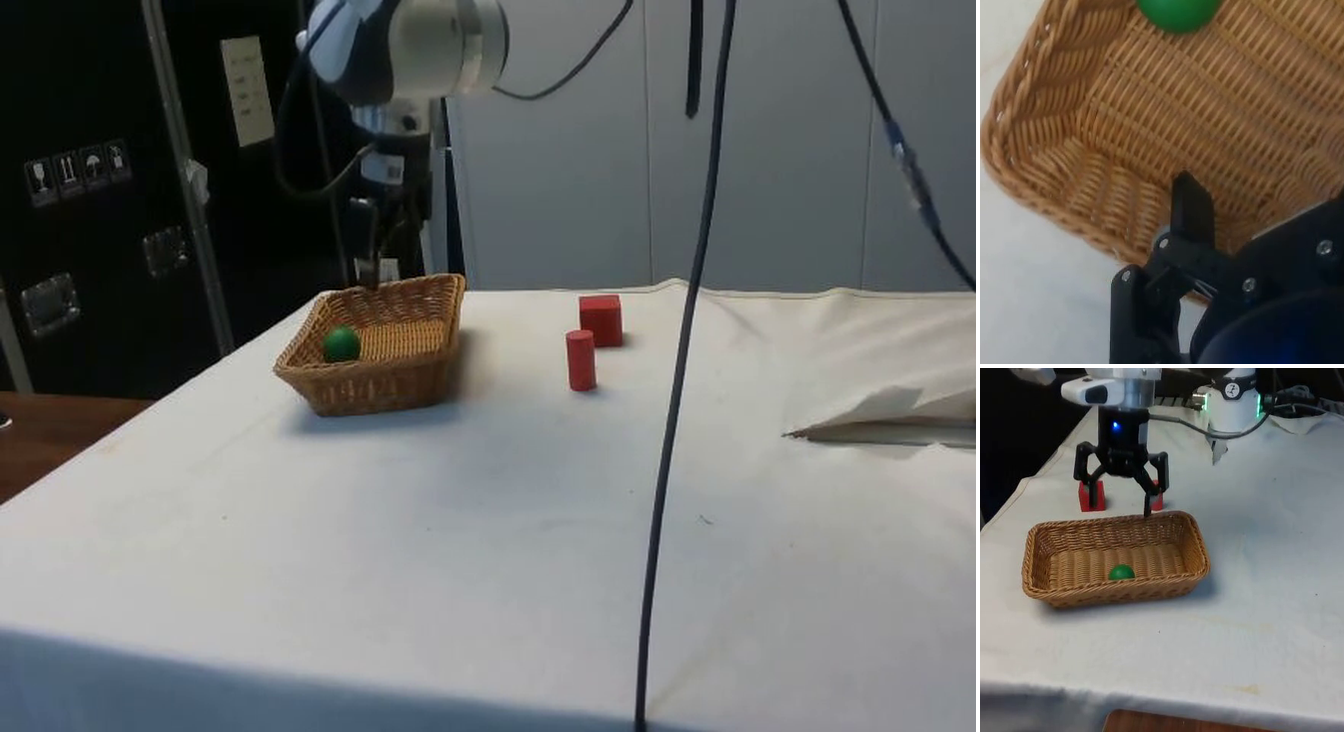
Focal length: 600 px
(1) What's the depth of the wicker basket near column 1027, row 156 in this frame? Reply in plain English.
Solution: The distance between the camera and the wicker basket near column 1027, row 156 comes out to 34.8 centimeters.
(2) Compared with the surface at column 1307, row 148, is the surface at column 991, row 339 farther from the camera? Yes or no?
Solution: yes
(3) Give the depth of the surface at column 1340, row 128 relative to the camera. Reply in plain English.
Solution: The surface at column 1340, row 128 lies at roughly 34.0 centimeters from the camera.
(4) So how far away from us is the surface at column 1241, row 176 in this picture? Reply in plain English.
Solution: The surface at column 1241, row 176 is at a depth of 37.2 centimeters.
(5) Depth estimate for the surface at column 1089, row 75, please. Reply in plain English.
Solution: The estimated depth of the surface at column 1089, row 75 from the camera is 35.4 centimeters.
